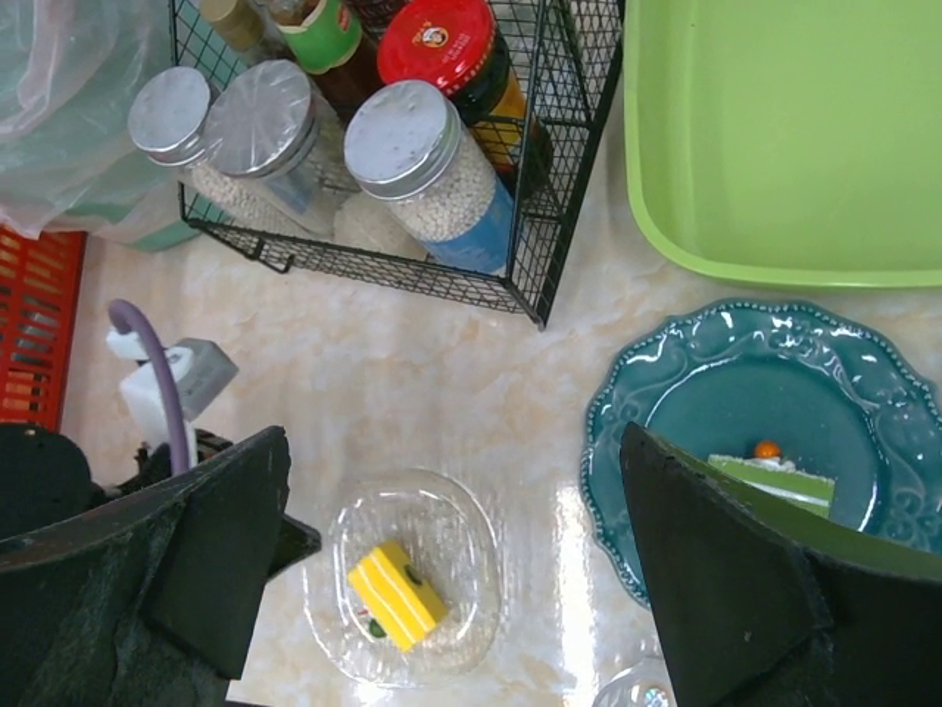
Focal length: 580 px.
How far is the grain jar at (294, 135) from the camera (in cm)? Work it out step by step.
True size ≈ 5.9 cm
Endpoints: (258, 192), (320, 97)
Size in pixels = √((320 − 258)² + (192 − 97)²) = 113 px
Depth = focal length × true size / size in pixels = 580 × 5.9 / 113 = 30.3 cm
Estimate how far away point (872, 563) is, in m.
0.07
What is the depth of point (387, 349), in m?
0.46
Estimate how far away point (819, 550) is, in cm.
7.3
